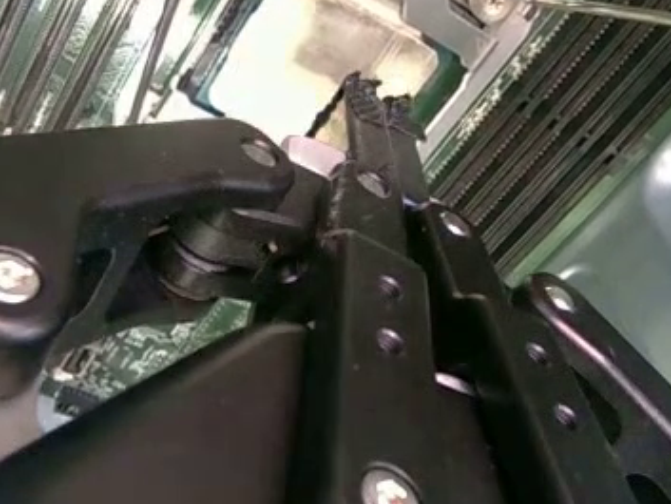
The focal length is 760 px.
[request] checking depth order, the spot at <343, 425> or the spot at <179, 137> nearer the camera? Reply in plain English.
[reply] The spot at <343, 425> is closer.
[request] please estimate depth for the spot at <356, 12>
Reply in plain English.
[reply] Close to 16.2 centimetres.
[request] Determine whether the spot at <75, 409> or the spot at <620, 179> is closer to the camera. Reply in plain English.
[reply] The spot at <620, 179>, I think.
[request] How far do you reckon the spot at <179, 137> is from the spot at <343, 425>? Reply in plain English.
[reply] 5.2 centimetres
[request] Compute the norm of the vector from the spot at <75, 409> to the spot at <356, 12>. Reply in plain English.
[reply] About 16.0 centimetres, straight-line.
